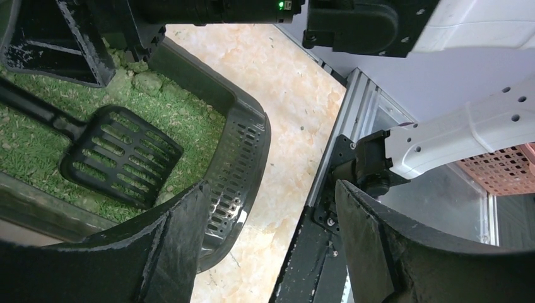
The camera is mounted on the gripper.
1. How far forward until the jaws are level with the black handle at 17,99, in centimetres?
~15.3 cm
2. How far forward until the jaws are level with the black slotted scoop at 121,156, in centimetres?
~13.2 cm
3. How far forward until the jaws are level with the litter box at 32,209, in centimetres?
~3.1 cm
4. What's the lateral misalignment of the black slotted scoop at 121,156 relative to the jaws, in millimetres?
Left 188 mm
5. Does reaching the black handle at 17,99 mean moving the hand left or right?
Left
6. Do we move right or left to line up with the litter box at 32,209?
Left
